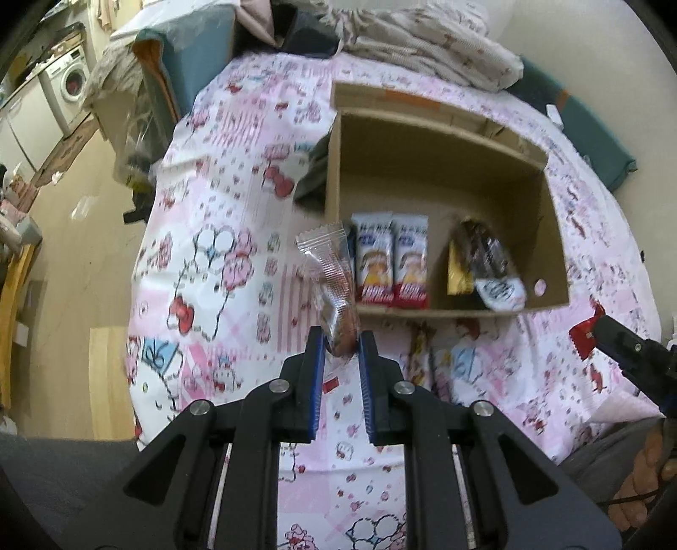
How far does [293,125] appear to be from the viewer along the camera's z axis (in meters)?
0.411

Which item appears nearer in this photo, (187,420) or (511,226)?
(187,420)

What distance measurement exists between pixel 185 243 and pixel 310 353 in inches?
10.38

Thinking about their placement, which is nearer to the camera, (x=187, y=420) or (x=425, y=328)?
(x=187, y=420)

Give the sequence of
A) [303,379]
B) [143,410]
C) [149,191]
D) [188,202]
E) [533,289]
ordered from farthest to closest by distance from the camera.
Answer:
1. [149,191]
2. [188,202]
3. [533,289]
4. [143,410]
5. [303,379]

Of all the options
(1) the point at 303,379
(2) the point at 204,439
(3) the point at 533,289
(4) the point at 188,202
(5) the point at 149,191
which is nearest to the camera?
(2) the point at 204,439

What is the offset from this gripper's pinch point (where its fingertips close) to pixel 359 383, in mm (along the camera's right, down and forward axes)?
(19, 76, 109)

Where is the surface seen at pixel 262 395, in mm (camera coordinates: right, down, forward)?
(-24, 39, 72)

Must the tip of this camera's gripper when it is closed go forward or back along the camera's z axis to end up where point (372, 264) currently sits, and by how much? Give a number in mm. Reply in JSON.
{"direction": "forward", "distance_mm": 130}

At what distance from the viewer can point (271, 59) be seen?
568mm

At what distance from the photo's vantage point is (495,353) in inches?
10.77

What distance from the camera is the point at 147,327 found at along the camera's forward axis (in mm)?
229

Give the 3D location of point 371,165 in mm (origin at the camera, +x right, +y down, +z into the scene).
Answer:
(38, -127, 295)

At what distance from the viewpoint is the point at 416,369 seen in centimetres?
24.6

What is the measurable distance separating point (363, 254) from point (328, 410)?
0.159m

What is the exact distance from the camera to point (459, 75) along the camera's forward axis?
70.1cm

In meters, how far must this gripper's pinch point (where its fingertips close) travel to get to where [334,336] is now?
0.021

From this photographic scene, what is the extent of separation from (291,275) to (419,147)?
0.656 feet

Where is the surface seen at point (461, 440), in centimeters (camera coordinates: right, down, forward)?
(3.7, 5.1, 6.0)

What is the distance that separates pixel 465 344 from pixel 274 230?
26.7 centimetres

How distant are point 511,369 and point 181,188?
0.523m

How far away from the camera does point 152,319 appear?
23.4 centimetres

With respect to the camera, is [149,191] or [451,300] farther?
[149,191]

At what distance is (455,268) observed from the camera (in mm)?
281

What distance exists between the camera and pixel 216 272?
0.267 meters

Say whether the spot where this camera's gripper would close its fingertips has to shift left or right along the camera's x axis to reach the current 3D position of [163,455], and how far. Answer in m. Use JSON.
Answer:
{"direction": "left", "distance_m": 0.047}

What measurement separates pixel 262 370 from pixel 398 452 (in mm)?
157
